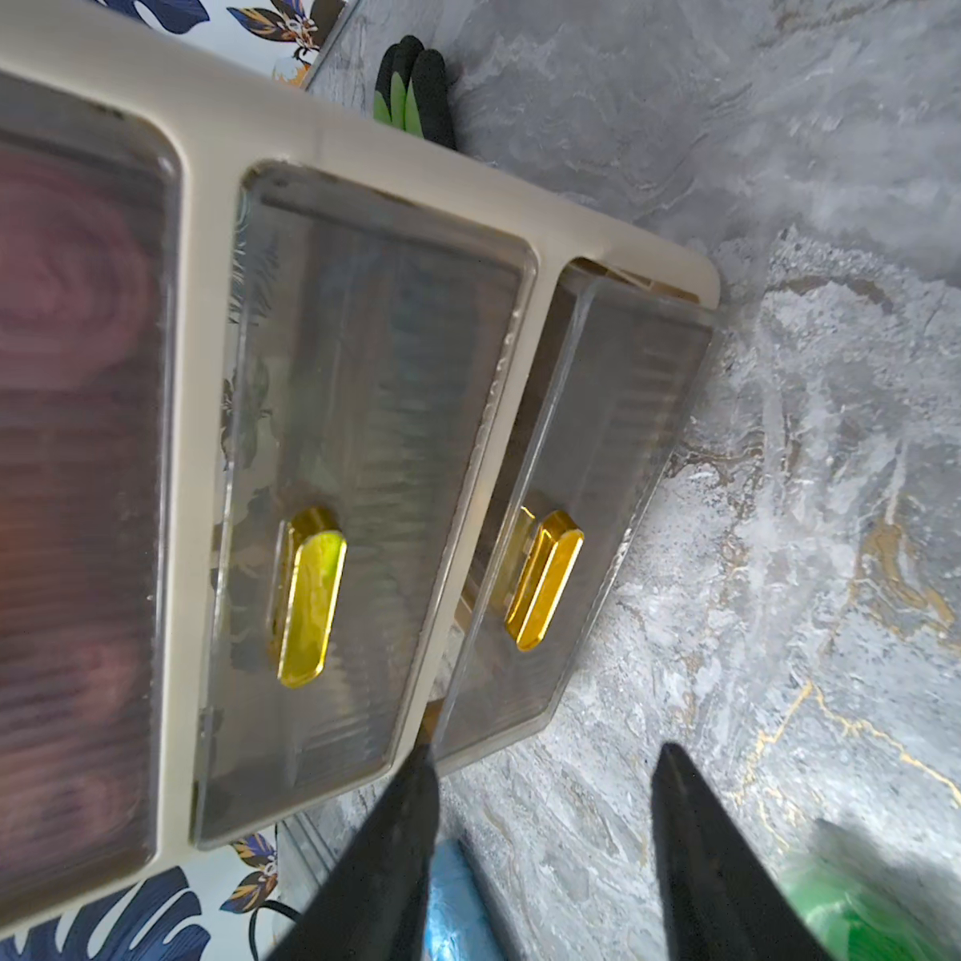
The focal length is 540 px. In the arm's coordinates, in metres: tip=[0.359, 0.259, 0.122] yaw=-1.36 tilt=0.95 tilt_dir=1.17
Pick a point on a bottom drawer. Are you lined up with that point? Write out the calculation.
Bottom drawer: pixel (594, 498)
Where the gripper would land, going straight down: (821, 650)
Gap right in the image ≈ -0.058 m
Gap up in the image ≈ 0.043 m
Image right, in the arm's axes = (cos(yaw), sin(yaw)) = (cos(-1.36), sin(-1.36)) = (0.209, -0.978)
Image up, in the arm's axes = (-sin(yaw), cos(yaw)) = (0.978, 0.209)
Move = gap right * image right + gap up * image up = -0.058 * (0.209, -0.978) + 0.043 * (0.978, 0.209) = (0.030, 0.066) m
New position = tip + move = (0.359, 0.259) + (0.030, 0.066) = (0.389, 0.325) m
Length of the move = sqrt(0.030^2 + 0.066^2) = 0.072 m
Lined up (within 0.02 m)? 0.072 >= 0.02, so no
